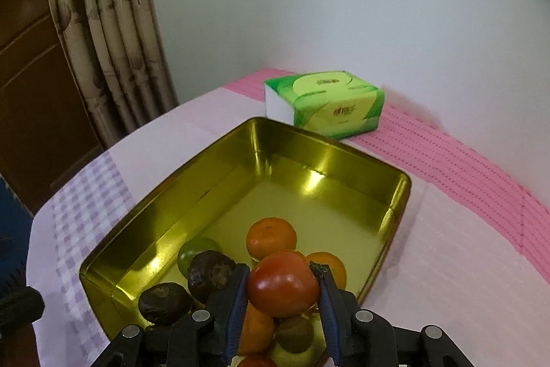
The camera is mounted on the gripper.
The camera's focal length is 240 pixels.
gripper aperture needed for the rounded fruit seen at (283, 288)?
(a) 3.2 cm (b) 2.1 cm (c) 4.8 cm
a
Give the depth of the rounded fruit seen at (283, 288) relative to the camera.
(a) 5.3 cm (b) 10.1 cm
b
